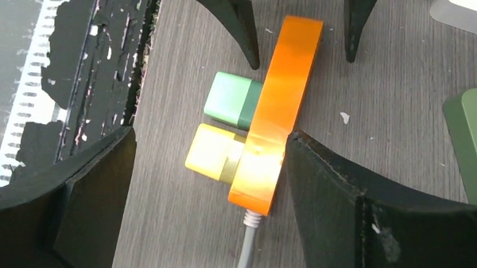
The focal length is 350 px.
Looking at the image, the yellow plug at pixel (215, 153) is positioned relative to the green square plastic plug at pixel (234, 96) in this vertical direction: down.
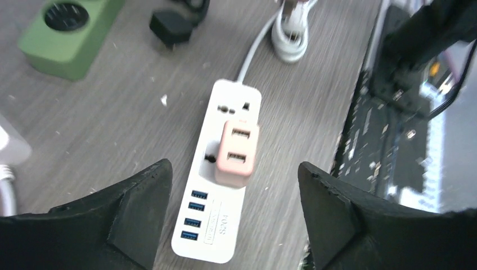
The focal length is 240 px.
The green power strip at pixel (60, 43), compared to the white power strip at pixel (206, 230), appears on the left side in the image.
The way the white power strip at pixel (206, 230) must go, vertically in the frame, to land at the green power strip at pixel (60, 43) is up.
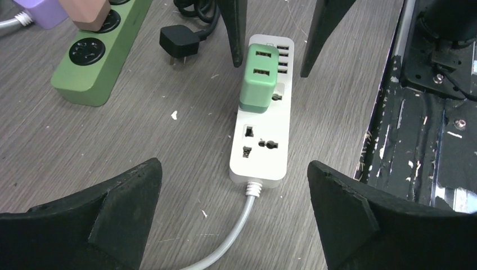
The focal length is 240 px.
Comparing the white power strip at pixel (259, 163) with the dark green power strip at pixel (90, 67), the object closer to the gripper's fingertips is the white power strip.
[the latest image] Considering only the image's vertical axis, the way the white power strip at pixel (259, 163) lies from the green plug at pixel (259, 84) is down.
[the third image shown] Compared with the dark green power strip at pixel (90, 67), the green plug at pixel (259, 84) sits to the right in the photo.
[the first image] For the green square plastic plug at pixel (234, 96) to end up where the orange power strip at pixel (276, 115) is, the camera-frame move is 0.030 m to the right, 0.013 m down and 0.031 m back.
